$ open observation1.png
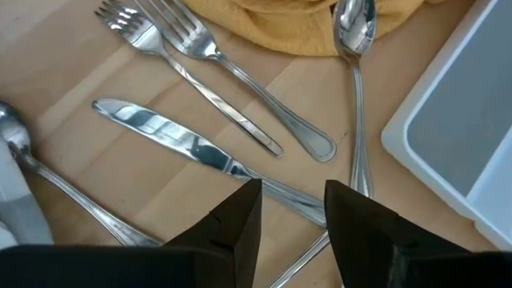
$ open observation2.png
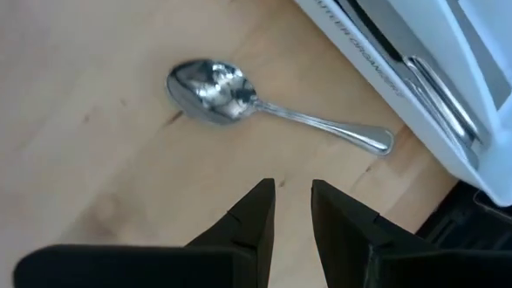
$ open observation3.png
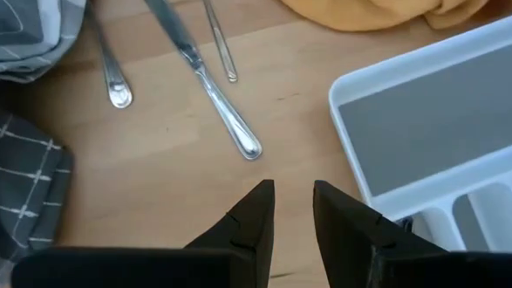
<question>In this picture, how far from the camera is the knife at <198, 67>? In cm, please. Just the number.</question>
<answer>28.4</answer>
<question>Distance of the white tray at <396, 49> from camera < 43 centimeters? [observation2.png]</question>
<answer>Yes</answer>
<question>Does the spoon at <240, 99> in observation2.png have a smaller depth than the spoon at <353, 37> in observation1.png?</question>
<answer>Yes</answer>
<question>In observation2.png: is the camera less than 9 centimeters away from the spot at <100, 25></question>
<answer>No</answer>
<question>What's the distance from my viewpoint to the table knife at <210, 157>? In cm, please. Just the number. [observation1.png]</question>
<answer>21.6</answer>
